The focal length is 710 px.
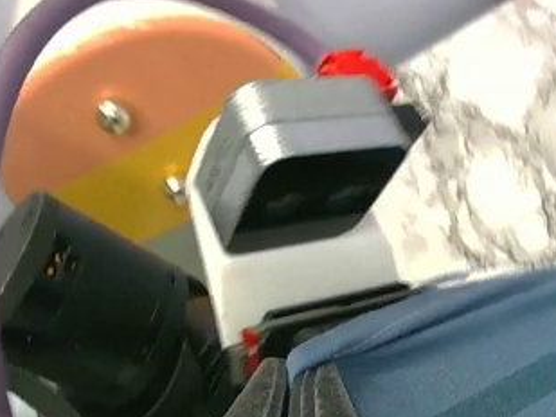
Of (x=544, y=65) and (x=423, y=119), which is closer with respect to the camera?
(x=423, y=119)

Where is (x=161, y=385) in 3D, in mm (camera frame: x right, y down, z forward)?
(-40, 60, 240)

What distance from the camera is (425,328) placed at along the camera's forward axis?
0.18 m

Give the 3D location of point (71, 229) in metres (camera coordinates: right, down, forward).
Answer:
(-0.064, 0.007, 0.226)

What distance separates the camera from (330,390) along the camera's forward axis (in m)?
0.12

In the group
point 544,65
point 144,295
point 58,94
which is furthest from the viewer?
point 544,65

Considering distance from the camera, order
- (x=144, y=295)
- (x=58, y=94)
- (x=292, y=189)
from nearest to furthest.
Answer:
(x=292, y=189)
(x=144, y=295)
(x=58, y=94)

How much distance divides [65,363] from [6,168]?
303 mm

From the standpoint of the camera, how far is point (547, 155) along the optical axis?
0.56 meters

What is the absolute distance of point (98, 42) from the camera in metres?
0.45

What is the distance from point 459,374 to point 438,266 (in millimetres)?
387

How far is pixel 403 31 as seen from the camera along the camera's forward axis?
0.73 metres

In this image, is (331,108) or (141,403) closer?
(331,108)

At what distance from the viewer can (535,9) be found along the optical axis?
0.67m

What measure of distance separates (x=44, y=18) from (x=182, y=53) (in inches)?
11.25

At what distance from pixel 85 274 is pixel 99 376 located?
0.116 feet

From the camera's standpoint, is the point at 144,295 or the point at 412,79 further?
the point at 412,79

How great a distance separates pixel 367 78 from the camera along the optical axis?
0.18m

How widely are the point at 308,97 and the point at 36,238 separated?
3.86 inches

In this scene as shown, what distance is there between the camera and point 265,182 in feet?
0.53

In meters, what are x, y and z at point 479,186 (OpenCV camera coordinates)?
(0.165, -0.018, 0.573)

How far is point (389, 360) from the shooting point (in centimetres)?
16.9

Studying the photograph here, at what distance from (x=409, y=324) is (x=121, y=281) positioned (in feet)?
0.33
